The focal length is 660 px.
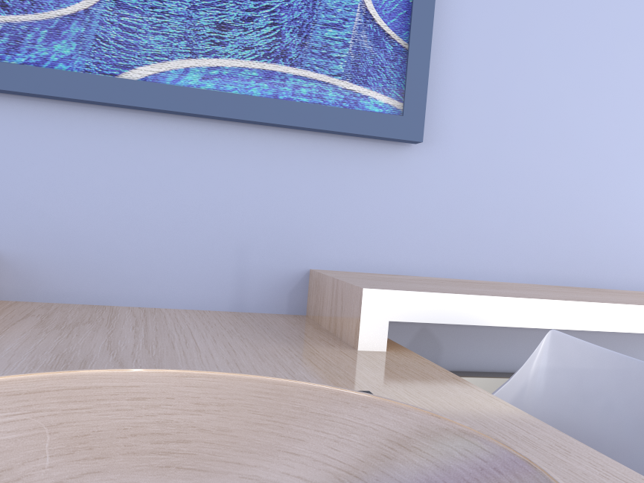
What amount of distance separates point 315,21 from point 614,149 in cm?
97

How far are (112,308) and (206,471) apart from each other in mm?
1114

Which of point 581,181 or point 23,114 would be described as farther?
point 581,181

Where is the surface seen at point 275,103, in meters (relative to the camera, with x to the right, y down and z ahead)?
(-0.11, -0.34, 1.61)

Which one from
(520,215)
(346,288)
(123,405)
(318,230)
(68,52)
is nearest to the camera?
(123,405)

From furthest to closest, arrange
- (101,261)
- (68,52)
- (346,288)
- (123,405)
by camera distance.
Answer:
(101,261) > (68,52) > (346,288) > (123,405)

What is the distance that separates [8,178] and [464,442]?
4.48 ft

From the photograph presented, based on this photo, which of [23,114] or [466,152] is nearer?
[23,114]

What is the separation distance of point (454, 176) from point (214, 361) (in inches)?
38.8

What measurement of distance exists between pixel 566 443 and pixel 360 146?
1097 mm

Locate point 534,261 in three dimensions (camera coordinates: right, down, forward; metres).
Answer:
(0.61, 0.06, 1.88)

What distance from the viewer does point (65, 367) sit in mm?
958

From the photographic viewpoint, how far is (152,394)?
60 centimetres

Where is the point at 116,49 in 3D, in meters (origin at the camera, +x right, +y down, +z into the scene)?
(-0.47, -0.44, 1.52)

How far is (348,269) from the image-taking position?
1.75 m

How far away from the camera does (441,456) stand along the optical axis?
502 millimetres

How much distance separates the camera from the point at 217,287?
5.47 feet

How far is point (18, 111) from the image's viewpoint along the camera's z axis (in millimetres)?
1543

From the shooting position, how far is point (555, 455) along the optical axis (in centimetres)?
73

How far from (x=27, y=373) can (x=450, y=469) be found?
37 centimetres

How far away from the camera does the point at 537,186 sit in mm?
1876

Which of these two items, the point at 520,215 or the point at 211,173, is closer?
the point at 211,173

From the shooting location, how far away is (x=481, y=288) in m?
1.54
